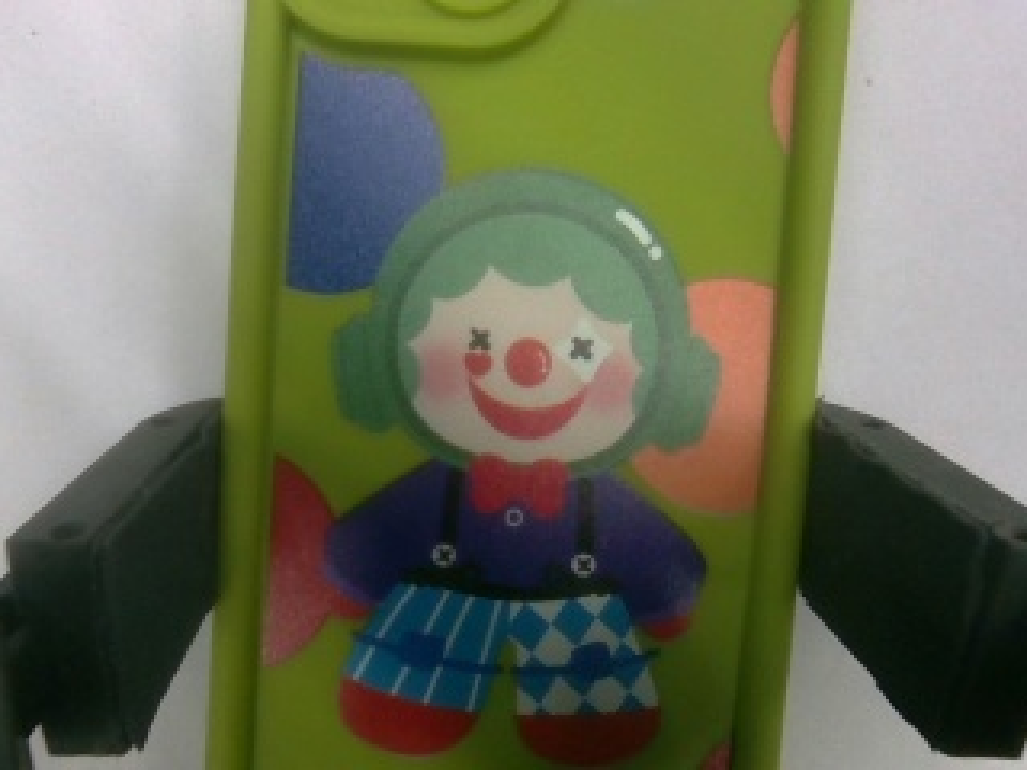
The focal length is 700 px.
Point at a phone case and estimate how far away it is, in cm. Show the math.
Position in the image: (540, 168)
Endpoints: (230, 370), (813, 398)
Size in the image = sqrt((813 - 230)**2 + (398 - 370)**2) = 584 px
Physical size ~ 6.7 cm
Depth = focal length * physical size / size in the image = 700 * 6.7 / 584 = 8.0 cm
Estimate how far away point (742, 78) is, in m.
0.079
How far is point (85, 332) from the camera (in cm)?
10.2
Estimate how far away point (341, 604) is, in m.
0.082
